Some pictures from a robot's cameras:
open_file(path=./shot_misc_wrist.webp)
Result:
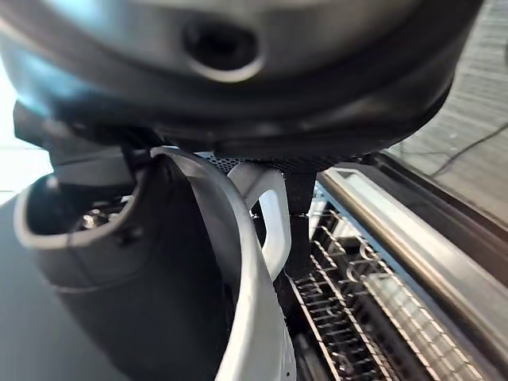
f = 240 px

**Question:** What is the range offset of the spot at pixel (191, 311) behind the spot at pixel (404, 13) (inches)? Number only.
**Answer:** 0.9

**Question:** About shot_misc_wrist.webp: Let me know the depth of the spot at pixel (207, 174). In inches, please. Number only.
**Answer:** 3.3

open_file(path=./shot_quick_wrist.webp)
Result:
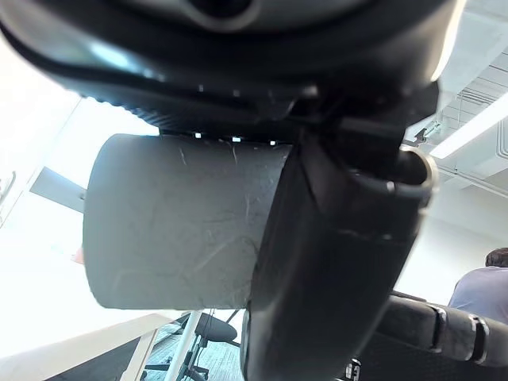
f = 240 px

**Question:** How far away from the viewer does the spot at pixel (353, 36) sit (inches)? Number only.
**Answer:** 1.7

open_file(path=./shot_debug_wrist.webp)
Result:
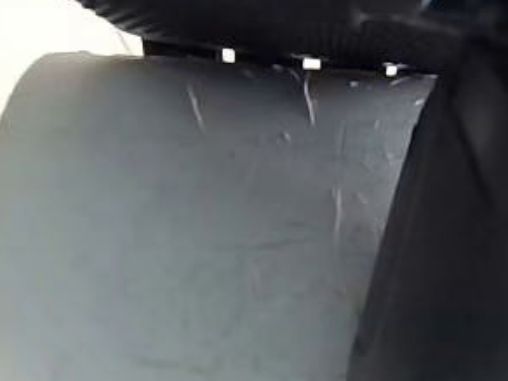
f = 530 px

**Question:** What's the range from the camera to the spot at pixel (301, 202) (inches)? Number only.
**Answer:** 2.8

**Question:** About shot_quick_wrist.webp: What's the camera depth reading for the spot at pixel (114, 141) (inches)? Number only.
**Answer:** 2.8

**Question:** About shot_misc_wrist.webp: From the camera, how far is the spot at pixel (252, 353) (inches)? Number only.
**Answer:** 2.3

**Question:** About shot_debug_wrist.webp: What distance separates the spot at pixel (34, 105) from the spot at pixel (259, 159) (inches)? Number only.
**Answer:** 1.2

